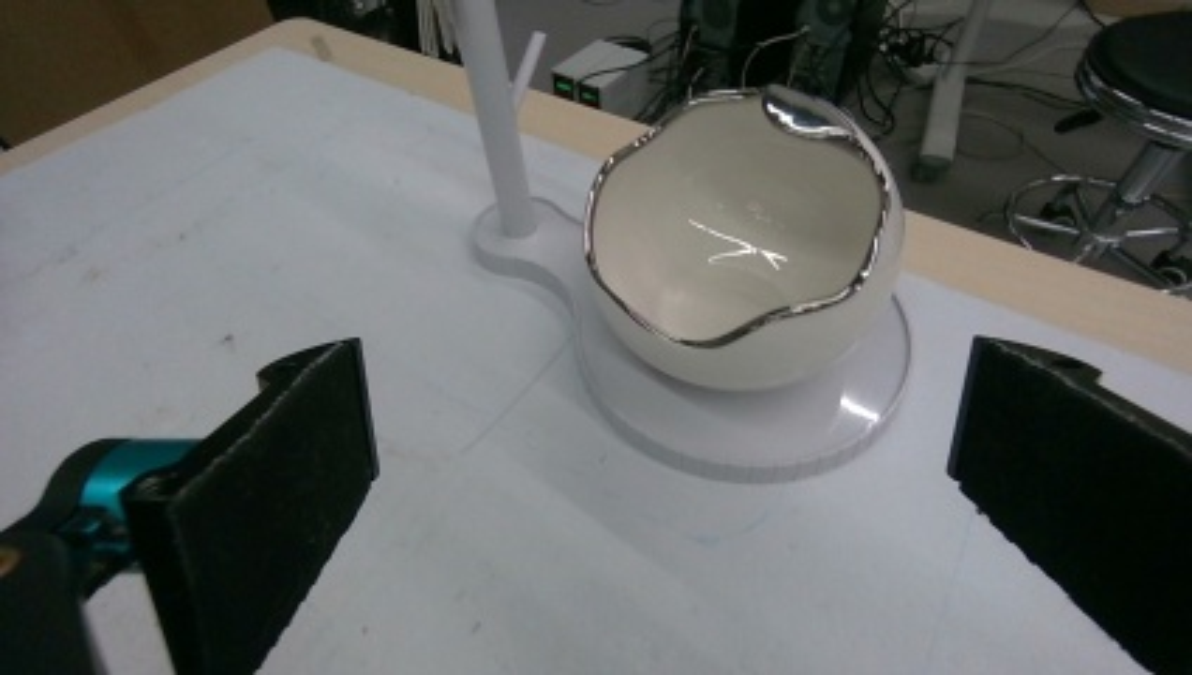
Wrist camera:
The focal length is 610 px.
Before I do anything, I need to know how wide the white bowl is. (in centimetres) Best guess: 12.4 centimetres.
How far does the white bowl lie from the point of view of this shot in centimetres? Somewhere near 30.6 centimetres.
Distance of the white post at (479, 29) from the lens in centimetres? The white post at (479, 29) sits about 27.3 centimetres away.
